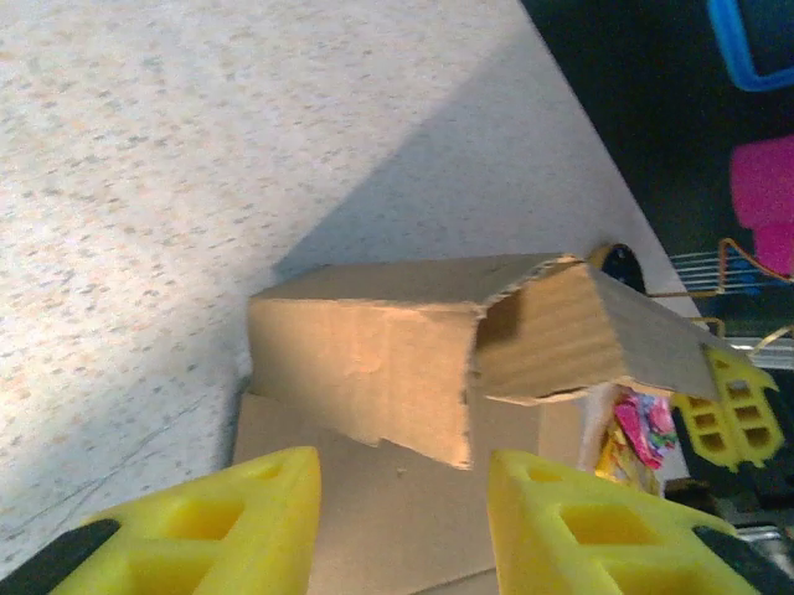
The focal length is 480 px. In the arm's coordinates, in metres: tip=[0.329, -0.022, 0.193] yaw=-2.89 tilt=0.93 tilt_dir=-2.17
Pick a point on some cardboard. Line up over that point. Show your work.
Cardboard: pixel (385, 352)
Where the gripper would land: (126, 395)
Offset right in the picture ≈ 0.051 m
Offset up in the picture ≈ 0.021 m
Picture right, in the arm's axes = (cos(yaw), sin(yaw)) = (cos(-2.89), sin(-2.89)) = (-0.969, -0.249)
Picture up, in the arm's axes = (-sin(yaw), cos(yaw)) = (0.249, -0.969)
Move = offset right × picture right + offset up × picture up = 0.051 × (-0.969, -0.249) + 0.021 × (0.249, -0.969) = (-0.044, -0.033) m
Goal = tip + move = (0.329, -0.022) + (-0.044, -0.033) = (0.285, -0.055) m
Distance to move = √((-0.044)² + (-0.033)²) = 0.055 m
Lined up before moving (within 0.02 m)? 0.055 ≥ 0.02, so no
